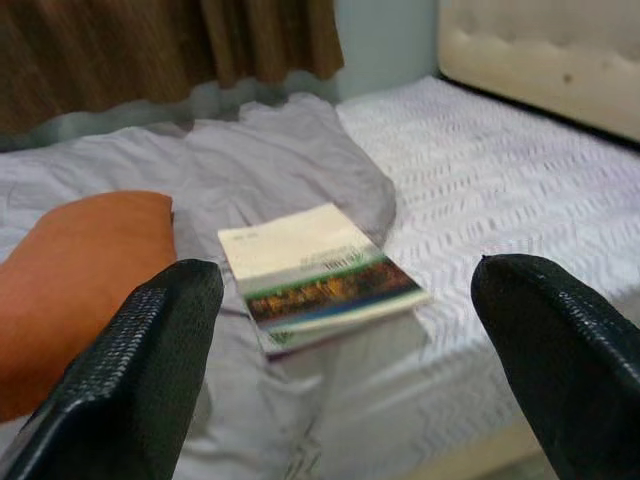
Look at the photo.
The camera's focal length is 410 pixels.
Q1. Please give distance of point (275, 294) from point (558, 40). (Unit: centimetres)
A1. Around 83.3 centimetres.

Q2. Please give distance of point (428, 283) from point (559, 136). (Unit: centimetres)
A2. Around 56.2 centimetres.

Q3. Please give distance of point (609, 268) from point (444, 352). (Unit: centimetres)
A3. Around 26.9 centimetres.

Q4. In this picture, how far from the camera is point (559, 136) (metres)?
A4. Maybe 0.873 metres.

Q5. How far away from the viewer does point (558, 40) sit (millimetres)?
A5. Looks like 859 millimetres.

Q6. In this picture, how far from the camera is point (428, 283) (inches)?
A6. About 22.0 inches from the camera.

